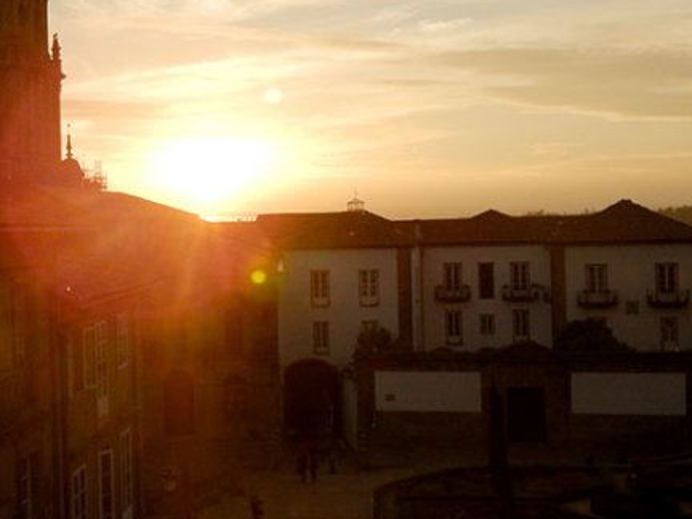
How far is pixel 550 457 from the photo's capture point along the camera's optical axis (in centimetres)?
5159

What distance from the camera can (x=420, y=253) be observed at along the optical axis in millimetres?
60385

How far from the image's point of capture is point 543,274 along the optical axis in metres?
59.7

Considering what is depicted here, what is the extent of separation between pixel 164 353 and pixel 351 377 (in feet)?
34.5

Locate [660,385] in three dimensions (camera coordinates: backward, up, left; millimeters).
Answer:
(-52212, -5945, -14824)

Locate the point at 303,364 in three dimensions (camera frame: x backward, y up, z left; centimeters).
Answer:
(-6060, -601, 253)

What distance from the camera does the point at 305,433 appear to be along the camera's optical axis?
197 feet

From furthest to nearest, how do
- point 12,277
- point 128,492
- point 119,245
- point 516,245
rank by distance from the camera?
point 516,245 → point 119,245 → point 128,492 → point 12,277

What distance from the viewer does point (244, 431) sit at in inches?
2261

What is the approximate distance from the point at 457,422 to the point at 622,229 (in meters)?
14.8

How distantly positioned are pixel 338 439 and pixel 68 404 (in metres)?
36.6

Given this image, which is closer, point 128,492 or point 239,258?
point 128,492

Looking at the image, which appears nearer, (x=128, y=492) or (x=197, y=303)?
(x=128, y=492)

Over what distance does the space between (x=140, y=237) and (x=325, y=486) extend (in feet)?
61.4

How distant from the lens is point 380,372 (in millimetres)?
53878

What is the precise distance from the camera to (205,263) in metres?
61.6

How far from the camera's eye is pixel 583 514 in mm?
39184

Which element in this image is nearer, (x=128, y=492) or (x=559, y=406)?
(x=128, y=492)

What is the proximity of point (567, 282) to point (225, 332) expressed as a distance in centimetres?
1940

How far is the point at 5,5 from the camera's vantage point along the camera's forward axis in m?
69.4

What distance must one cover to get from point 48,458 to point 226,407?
38253 mm

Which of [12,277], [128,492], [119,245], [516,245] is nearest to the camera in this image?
[12,277]

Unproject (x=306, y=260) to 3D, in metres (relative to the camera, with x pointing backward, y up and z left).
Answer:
(-60.59, -0.03, 2.34)
